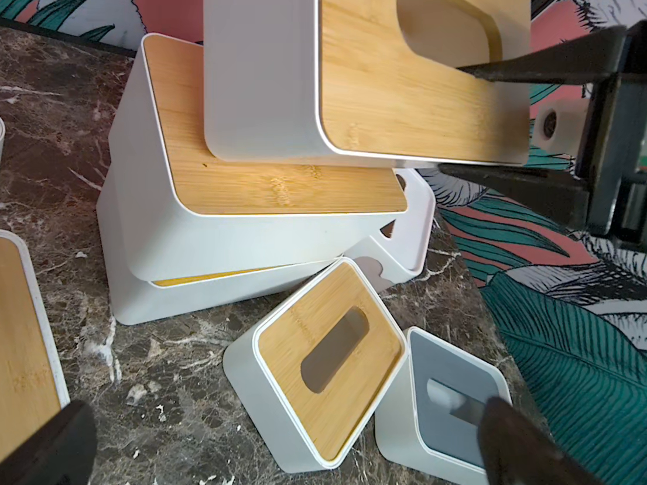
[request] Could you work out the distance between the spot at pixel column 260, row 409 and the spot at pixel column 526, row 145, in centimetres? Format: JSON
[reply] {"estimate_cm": 28.4}
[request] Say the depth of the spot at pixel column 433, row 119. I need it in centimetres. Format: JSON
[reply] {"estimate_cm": 18.6}
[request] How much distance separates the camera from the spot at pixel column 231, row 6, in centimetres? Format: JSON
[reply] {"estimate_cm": 17.3}
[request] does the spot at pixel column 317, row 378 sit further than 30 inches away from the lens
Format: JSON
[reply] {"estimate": false}
